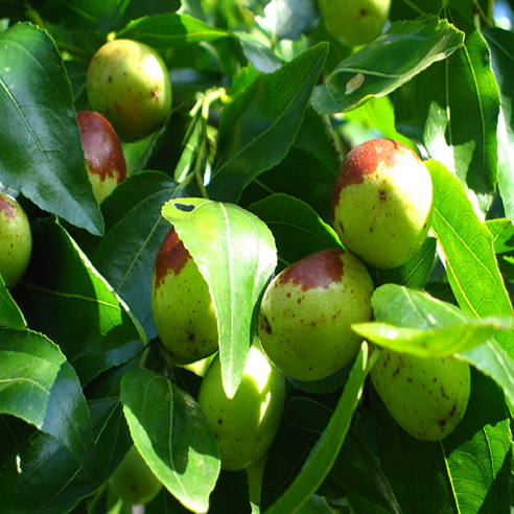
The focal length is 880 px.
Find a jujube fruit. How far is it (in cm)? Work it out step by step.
Position in the image: (182, 303)
Endpoints: (169, 230), (195, 360)
Span in the image = √((195 - 169)² + (360 - 230)²) = 133 px
Actual span ≈ 3.4 cm
Depth = focal length × actual span / span in the image = 880 × 3.4 / 133 = 22.5 cm
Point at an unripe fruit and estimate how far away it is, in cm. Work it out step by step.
Position in the image: (316, 313)
Endpoints: (284, 373), (348, 252)
Span in the image = √((348 - 284)² + (373 - 252)²) = 137 px
Actual span ≈ 3.3 cm
Depth = focal length × actual span / span in the image = 880 × 3.3 / 137 = 21.2 cm
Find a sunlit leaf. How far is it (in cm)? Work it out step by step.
Position in the image: (387, 63)
Endpoints: (312, 104), (452, 26)
Span in the image = √((452 - 312)² + (104 - 26)²) = 160 px
Actual span ≈ 4.5 cm
Depth = focal length × actual span / span in the image = 880 × 4.5 / 160 = 24.8 cm
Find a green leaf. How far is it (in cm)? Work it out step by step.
Position in the image: (228, 270)
Endpoints: (211, 201), (234, 393)
Span in the image = √((234 - 211)² + (393 - 201)²) = 193 px
Actual span ≈ 4.5 cm
Depth = focal length × actual span / span in the image = 880 × 4.5 / 193 = 20.5 cm
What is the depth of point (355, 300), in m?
0.21
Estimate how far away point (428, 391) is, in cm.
20.8
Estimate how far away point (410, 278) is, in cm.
22.7
